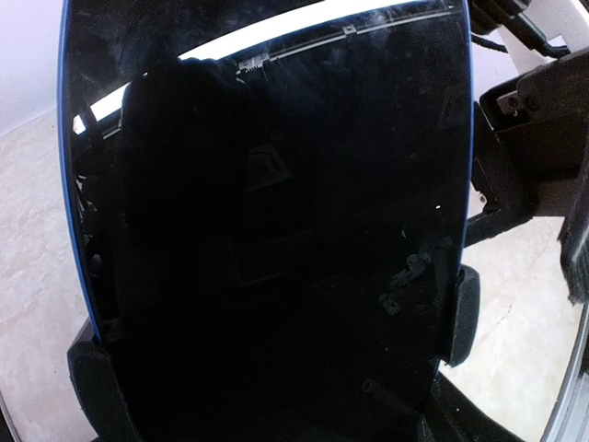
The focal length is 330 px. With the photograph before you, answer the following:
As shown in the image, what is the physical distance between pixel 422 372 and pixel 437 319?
0.61 inches

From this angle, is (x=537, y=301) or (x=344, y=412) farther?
(x=537, y=301)

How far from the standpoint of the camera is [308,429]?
0.072 m

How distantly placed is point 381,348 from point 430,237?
28 millimetres

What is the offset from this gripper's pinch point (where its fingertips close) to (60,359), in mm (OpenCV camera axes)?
(-179, 54, 91)

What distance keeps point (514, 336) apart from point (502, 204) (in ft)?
0.624

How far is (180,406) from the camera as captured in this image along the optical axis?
0.064m

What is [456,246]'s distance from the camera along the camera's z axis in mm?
67

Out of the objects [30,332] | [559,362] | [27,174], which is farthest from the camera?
[27,174]

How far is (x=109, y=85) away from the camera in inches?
1.81

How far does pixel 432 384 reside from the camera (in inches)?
2.85

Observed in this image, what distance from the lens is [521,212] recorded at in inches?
5.24

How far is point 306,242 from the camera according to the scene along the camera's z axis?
0.198 ft

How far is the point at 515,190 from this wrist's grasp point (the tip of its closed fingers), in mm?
133

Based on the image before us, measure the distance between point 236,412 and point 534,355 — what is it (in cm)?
30.1

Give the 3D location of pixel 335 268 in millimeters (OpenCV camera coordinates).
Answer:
(8, 9, 63)

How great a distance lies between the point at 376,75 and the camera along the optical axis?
54 mm

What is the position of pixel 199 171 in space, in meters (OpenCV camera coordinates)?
(-0.016, -0.008, 0.053)

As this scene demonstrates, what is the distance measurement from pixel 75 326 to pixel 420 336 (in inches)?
9.80

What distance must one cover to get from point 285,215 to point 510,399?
0.914ft

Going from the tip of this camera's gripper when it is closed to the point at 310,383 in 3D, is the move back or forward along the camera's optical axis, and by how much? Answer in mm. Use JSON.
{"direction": "back", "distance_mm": 25}

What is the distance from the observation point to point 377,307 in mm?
67

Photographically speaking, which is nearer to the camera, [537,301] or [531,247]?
[537,301]

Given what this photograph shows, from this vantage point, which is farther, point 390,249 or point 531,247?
point 531,247

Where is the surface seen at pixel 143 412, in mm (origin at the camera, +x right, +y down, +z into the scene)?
(-36, 45, 61)

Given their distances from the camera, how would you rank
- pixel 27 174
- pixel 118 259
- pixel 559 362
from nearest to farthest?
pixel 118 259 < pixel 559 362 < pixel 27 174

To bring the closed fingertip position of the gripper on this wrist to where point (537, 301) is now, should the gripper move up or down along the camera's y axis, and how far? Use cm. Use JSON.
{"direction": "down", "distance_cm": 3.3}
